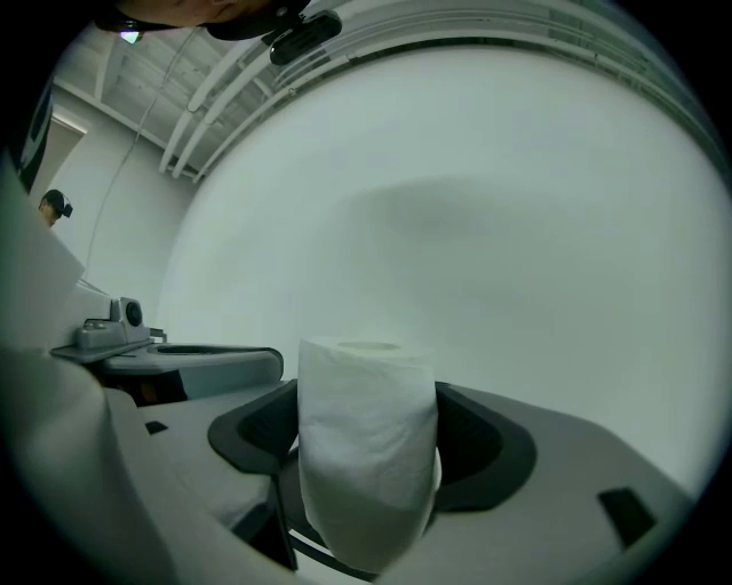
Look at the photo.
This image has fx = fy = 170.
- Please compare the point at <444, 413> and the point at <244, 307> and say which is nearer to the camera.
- The point at <444, 413>
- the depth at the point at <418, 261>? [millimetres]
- Roughly 168 mm
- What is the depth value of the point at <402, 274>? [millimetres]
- Roughly 170 mm
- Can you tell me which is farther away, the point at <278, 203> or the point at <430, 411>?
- The point at <278, 203>
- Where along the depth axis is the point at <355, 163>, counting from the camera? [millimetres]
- Roughly 239 mm
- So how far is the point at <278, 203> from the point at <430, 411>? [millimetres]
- Roughly 366 mm
